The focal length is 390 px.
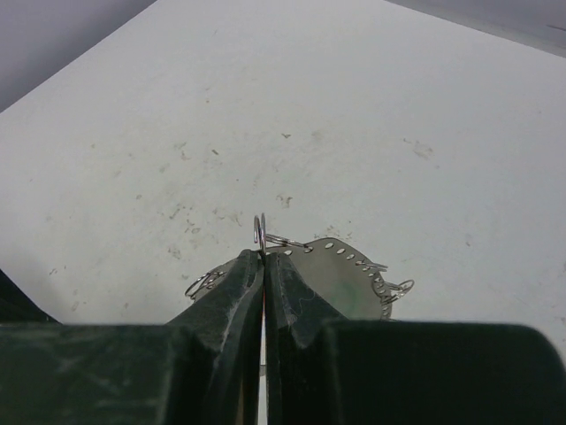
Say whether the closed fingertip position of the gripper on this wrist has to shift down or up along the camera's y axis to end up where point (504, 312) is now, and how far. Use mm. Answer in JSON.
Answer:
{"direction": "down", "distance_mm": 67}

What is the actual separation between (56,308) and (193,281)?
0.16 meters

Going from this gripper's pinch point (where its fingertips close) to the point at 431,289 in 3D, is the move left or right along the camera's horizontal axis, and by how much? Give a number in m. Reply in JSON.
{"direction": "right", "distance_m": 0.141}

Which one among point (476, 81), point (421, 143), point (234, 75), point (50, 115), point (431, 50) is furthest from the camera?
point (50, 115)

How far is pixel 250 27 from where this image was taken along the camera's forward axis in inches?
24.15

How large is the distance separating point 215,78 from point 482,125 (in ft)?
1.19

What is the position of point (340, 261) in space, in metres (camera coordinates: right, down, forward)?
(0.055, 0.048, 0.378)

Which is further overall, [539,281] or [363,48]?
[363,48]

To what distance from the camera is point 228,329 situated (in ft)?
0.24

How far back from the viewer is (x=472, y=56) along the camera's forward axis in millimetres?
488

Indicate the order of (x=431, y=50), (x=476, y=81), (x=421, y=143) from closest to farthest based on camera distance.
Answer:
(x=421, y=143) → (x=476, y=81) → (x=431, y=50)

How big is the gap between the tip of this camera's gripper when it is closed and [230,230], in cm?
27.8

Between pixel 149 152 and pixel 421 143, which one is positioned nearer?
pixel 421 143

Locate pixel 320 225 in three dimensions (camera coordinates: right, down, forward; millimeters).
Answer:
(39, 14, 405)

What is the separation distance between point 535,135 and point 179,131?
0.42 m

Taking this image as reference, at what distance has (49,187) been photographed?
1.690ft

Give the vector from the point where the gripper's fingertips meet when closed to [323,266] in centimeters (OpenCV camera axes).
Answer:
(4.7, 3.4, 22.9)

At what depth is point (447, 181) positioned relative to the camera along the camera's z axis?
15.89 inches

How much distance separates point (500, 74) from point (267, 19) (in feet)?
1.16

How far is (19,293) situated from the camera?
0.893ft

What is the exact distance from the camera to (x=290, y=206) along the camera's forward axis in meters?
0.42

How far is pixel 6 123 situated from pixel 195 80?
1.086 ft

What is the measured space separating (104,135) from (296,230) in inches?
13.15

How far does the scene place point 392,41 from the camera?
53.1 cm

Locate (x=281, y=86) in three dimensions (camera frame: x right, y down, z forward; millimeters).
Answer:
(-2, -173, 527)

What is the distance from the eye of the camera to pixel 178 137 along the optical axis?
0.52 meters

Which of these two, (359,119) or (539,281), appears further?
(359,119)
